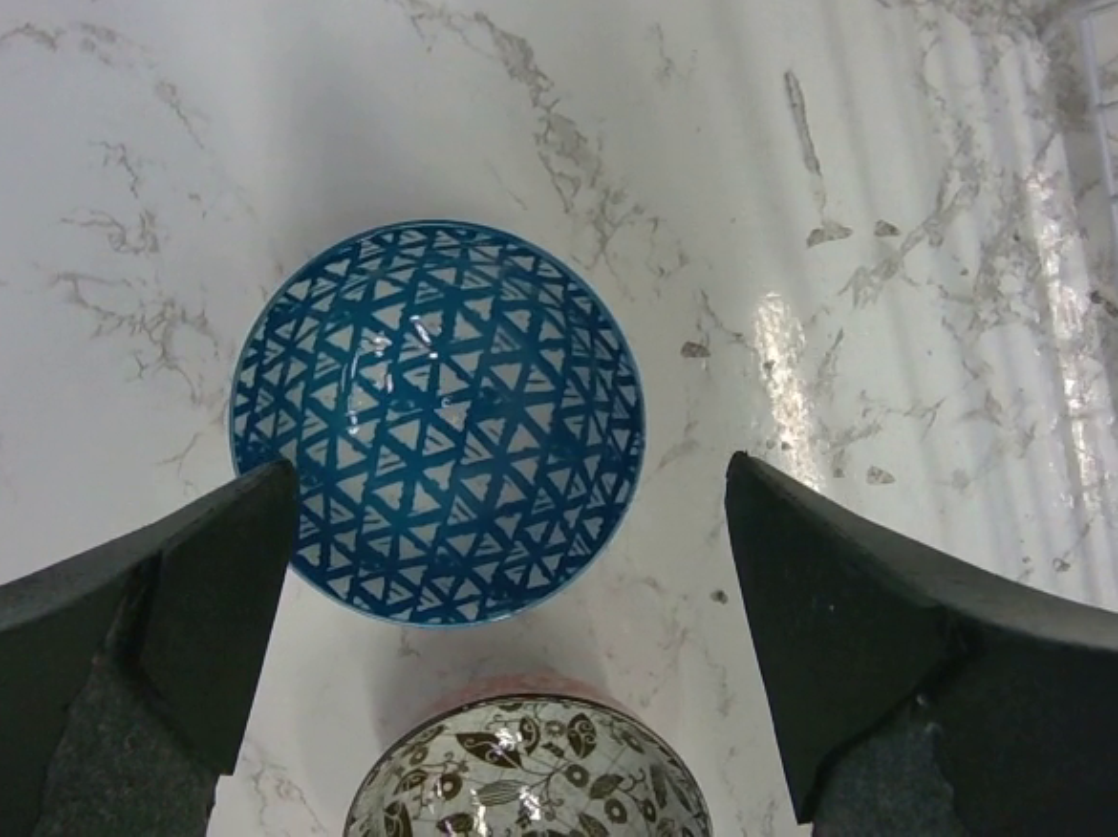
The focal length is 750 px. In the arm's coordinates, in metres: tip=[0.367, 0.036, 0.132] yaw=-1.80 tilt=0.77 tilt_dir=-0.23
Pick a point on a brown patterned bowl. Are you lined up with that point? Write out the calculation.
Brown patterned bowl: pixel (516, 765)
Going straight down, the gripper lands at: (513, 405)
Error right in the picture ≈ 0.001 m
Error up in the picture ≈ -0.104 m
Picture right, in the arm's axes = (cos(yaw), sin(yaw)) = (cos(-1.80), sin(-1.80)) = (-0.227, -0.974)
Picture up, in the arm's axes = (-sin(yaw), cos(yaw)) = (0.974, -0.227)
Move = error right · picture right + error up · picture up = 0.001 · (-0.227, -0.974) + (-0.104) · (0.974, -0.227) = (-0.102, 0.023) m
Goal = tip + move = (0.367, 0.036) + (-0.102, 0.023) = (0.265, 0.059) m
Length of the move = √((-0.102)² + 0.023²) = 0.105 m
Lined up (within 0.02 m)? 0.105 ≥ 0.02, so no
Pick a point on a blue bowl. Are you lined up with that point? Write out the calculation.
Blue bowl: pixel (450, 522)
Going straight down, the gripper lands at: (513, 405)
Error right in the picture ≈ -0.021 m
Error up in the picture ≈ -0.040 m
Picture right, in the arm's axes = (cos(yaw), sin(yaw)) = (cos(-1.80), sin(-1.80)) = (-0.227, -0.974)
Picture up, in the arm's axes = (-sin(yaw), cos(yaw)) = (0.974, -0.227)
Move = error right · picture right + error up · picture up = -0.021 · (-0.227, -0.974) + (-0.040) · (0.974, -0.227) = (-0.034, 0.030) m
Goal = tip + move = (0.367, 0.036) + (-0.034, 0.030) = (0.333, 0.066) m
Length of the move = √((-0.034)² + 0.030²) = 0.045 m
Lined up (within 0.02 m)? 0.045 ≥ 0.02, so no
